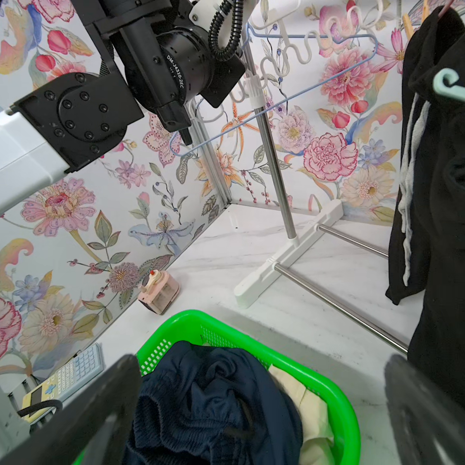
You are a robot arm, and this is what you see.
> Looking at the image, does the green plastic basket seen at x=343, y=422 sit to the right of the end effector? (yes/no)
Yes
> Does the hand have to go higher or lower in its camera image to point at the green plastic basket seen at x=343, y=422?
Down
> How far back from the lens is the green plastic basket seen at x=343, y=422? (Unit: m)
0.310 meters
